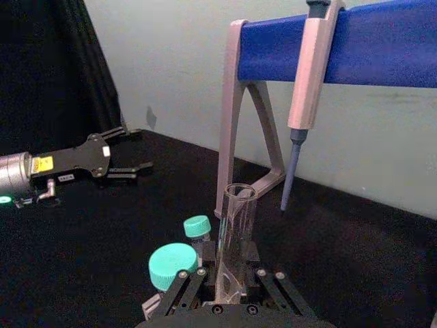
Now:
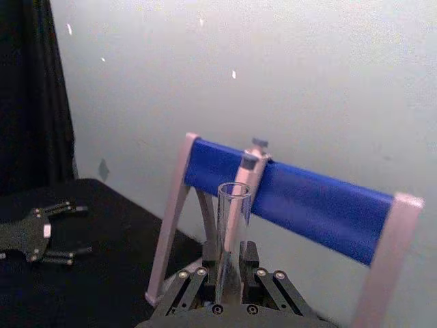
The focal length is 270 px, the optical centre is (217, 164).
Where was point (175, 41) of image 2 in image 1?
out of view
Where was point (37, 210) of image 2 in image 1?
[94, 136]
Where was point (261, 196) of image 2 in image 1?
[336, 56]
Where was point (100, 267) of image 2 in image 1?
[166, 195]
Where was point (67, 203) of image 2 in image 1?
[122, 128]
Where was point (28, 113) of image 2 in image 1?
[71, 75]
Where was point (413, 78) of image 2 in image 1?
out of view
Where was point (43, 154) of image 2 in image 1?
[93, 114]
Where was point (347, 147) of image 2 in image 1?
out of view
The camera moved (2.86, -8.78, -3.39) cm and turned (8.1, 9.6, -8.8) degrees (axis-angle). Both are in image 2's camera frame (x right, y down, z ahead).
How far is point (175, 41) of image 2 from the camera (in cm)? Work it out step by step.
Same point in image 1: out of view, so can't triangulate
Depth by eye ≈ 52.6 cm
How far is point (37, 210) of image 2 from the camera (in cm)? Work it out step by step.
Same point in image 1: (94, 136)
Lens distortion: small
Corrected for the turn = (94, 136) rotated by (-8.1, -9.6, 8.8) degrees = (40, 150)
Parallax in y = 150 − 210 = -60 px
Pixels from centre = 150 − 164 = -14 px
Depth = (focal length × move down − pixels from centre × move ahead) / parallax = (270 × (-8.78) − (-14) × (-3.39)) / (-60) = (-2370.6 − 47.46) / (-60) = -2418.06 / (-60) = 40.3 cm
